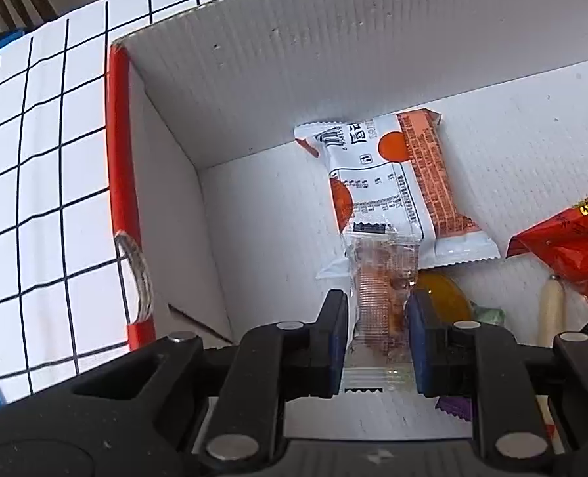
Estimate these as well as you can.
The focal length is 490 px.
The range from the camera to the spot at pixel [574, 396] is 7 centimeters.
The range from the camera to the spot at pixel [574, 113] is 24 centimeters.
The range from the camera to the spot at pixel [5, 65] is 35 centimeters.
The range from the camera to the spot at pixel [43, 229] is 28 centimeters.
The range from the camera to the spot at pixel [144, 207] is 16 centimeters.
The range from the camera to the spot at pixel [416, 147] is 22 centimeters.
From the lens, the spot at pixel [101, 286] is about 26 centimeters away.
